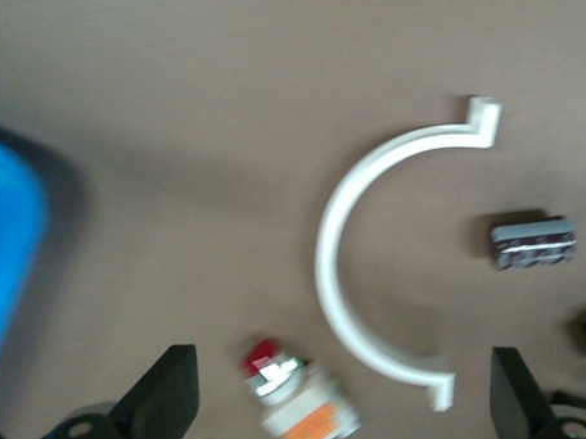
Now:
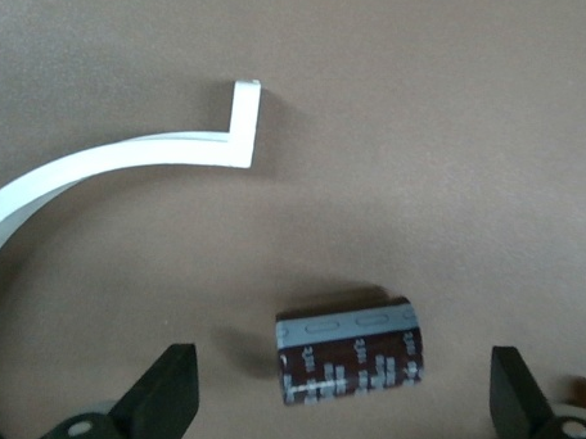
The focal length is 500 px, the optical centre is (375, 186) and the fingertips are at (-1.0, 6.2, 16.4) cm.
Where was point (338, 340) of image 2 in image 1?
[529, 237]
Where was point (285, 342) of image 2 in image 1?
[502, 237]
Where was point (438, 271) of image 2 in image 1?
[577, 201]
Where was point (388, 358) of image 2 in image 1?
[555, 247]
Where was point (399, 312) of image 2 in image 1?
[561, 223]
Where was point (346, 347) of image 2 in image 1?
[533, 240]
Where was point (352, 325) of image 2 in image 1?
[536, 229]
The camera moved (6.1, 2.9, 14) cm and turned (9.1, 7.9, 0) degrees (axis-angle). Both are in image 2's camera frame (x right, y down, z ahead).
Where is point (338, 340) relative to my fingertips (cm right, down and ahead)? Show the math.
Same point in image 1: (529, 237)
Lens distortion: small
Without the rotation = (529, 237) rotated by (-9.1, -7.9, 0) degrees = (459, 316)
Disparity in x = 459 - 338 = 121 px
Pixels from centre = 459 - 375 = 84 px
Depth = (focal length × move right - pixels from centre × move ahead) / disparity = (500 × 6.1 - 84 × 14) / 121 = (3050 - 1176) / 121 = 1874 / 121 = 15.5 cm
Right of the camera = (x - centre x) × depth / focal length = (338 - 375) × 15.5 / 500 = -1.1 cm
Down from the camera = (y - centre y) × depth / focal length = (340 - 186) × 15.5 / 500 = 4.8 cm
From the fingertips = (right, down, depth) - fingertips = (-1.1, 4.8, 15.5) - (-1.0, 6.2, 16.4) = (-0.1, -1.4, -0.9) cm
Is that point where the fingertips would close? maybe
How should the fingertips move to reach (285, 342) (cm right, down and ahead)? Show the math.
Same point in image 1: (502, 237)
Lens distortion: small
Without the rotation = (502, 237) rotated by (-9.1, -7.9, 0) degrees = (433, 317)
Disparity in x = 433 - 285 = 148 px
Pixels from centre = 433 - 375 = 58 px
Depth = (focal length × move right - pixels from centre × move ahead) / disparity = (500 × 6.1 - 58 × 14) / 148 = (3050 - 812) / 148 = 2238 / 148 = 15.1 cm
Right of the camera = (x - centre x) × depth / focal length = (285 - 375) × 15.1 / 500 = -2.7 cm
Down from the camera = (y - centre y) × depth / focal length = (342 - 186) × 15.1 / 500 = 4.7 cm
From the fingertips = (right, down, depth) - fingertips = (-2.7, 4.7, 15.1) - (-1.0, 6.2, 16.4) = (-1.7, -1.5, -1.3) cm
Is that point where the fingertips would close? maybe
